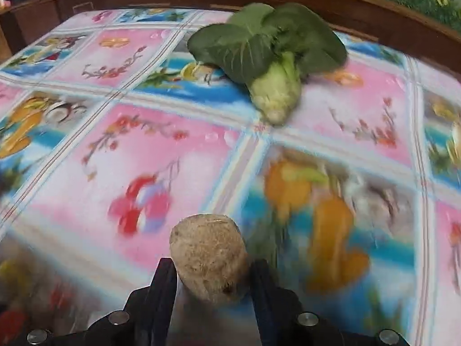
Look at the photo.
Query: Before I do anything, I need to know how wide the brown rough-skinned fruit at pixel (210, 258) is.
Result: About 2.9 cm across.
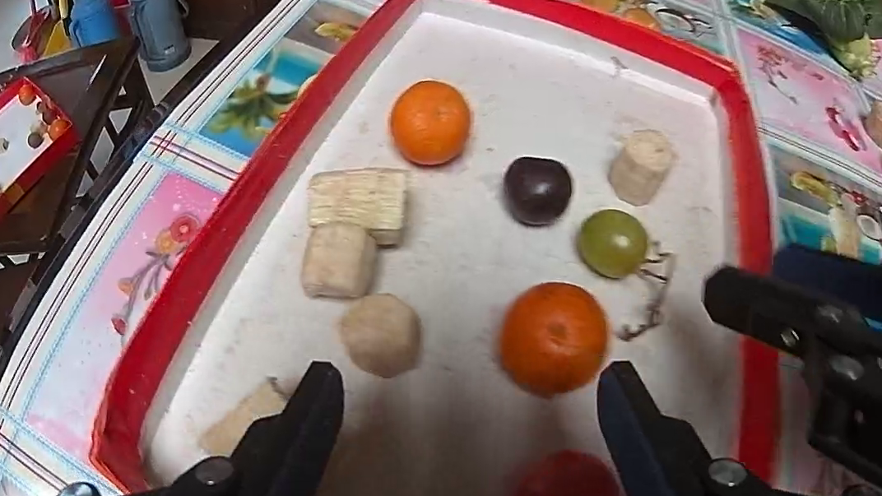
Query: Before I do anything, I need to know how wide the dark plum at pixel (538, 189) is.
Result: About 2.7 cm across.
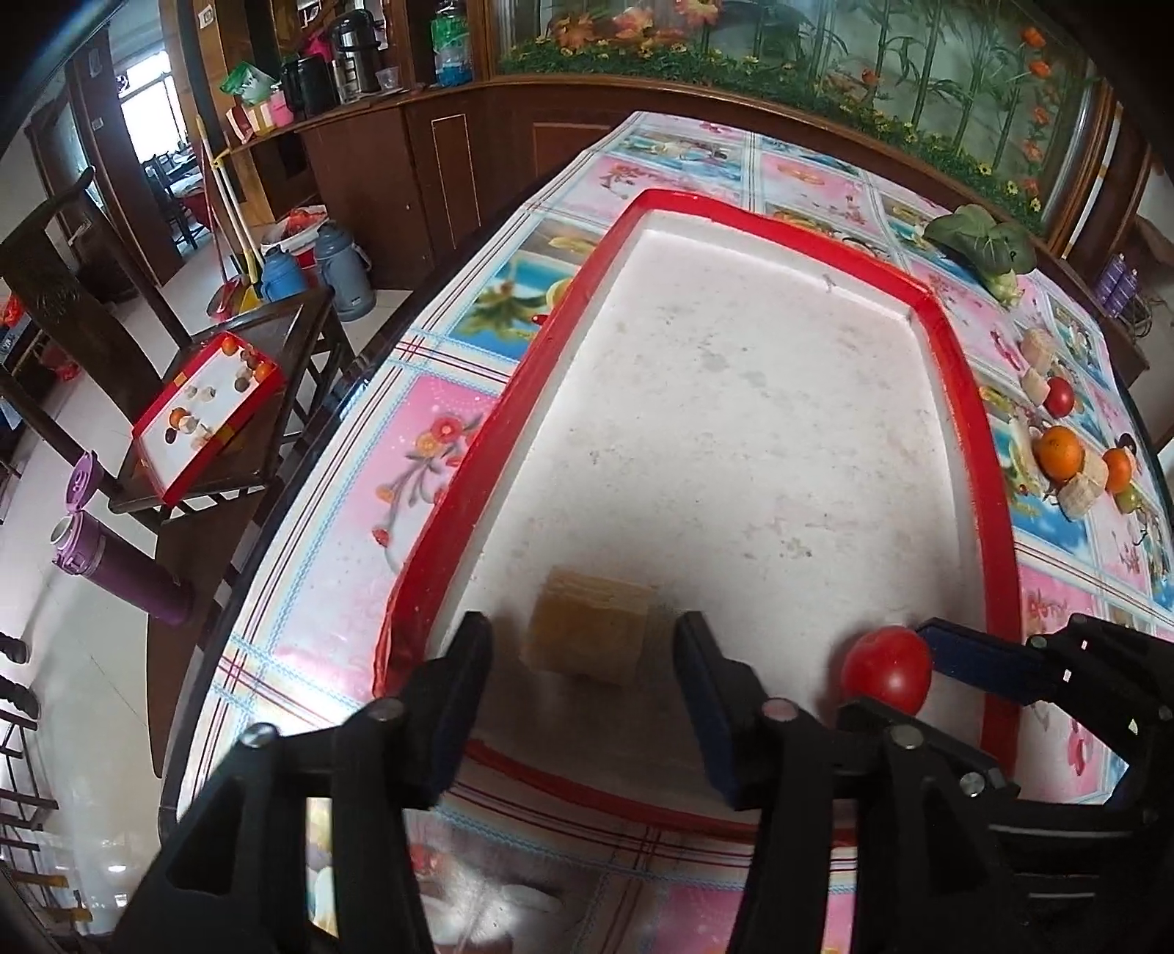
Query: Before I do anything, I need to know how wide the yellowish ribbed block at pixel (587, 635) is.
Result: About 2.8 cm across.
